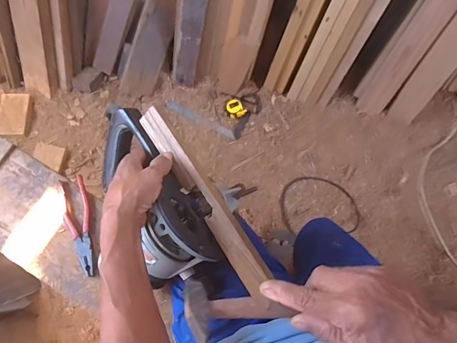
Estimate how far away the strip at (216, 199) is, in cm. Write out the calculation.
Edge pixels: (149, 107), (261, 283)
Real size across the line of sight ≈ 28.4 cm
Size in pixels = √((261 - 149)² + (283 - 107)²) = 209 px
Focal length ≈ 370 px
Depth = focal length · real size / size in pixels = 370 · 28.4 / 209 = 50.3 cm
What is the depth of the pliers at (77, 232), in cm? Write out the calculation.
Edge pixels: (76, 176), (91, 278)
Real size across the line of sight ≈ 19.4 cm
Size in pixels = √((91 - 76)² + (278 - 176)²) = 103 px
Depth = focal length · real size / size in pixels = 370 · 19.4 / 103 = 69.7 cm
